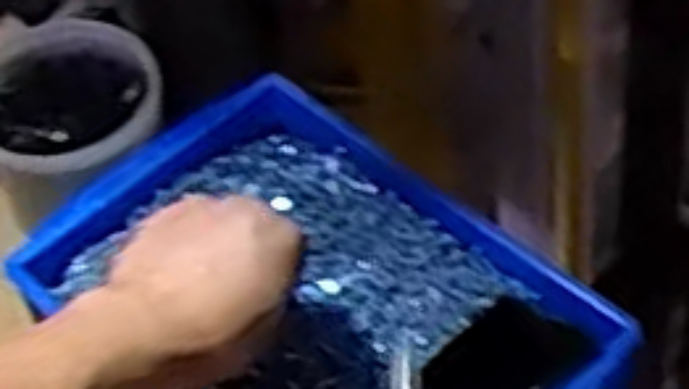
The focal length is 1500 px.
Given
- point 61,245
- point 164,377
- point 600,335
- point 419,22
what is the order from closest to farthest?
point 164,377, point 600,335, point 61,245, point 419,22

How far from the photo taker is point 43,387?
620mm

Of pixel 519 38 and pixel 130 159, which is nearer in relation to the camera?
pixel 130 159

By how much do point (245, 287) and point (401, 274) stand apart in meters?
0.153

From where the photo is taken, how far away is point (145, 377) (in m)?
0.668

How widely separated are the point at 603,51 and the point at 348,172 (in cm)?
19.7

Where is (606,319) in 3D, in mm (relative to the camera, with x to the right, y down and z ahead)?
(135, 64, 766)

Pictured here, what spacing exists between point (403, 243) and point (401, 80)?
15.19 inches

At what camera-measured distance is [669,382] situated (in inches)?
42.67

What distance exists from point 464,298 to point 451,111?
443 millimetres

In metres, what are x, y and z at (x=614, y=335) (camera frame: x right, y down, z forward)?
(0.137, 0.072, 0.759)

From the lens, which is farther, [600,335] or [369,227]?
[369,227]

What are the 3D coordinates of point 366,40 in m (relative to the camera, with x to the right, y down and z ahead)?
(0.018, -0.121, 1.181)

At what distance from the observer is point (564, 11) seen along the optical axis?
95.8cm

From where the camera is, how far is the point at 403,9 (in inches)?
43.69

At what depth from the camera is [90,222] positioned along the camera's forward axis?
2.880 ft

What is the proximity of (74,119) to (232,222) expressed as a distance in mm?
293

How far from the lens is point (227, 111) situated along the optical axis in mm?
910

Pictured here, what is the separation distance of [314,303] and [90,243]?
0.147 meters

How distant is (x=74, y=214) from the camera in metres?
0.869

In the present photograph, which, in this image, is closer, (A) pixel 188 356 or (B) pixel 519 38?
(A) pixel 188 356

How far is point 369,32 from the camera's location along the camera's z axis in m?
1.163

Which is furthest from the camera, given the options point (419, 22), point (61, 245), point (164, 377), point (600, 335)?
point (419, 22)
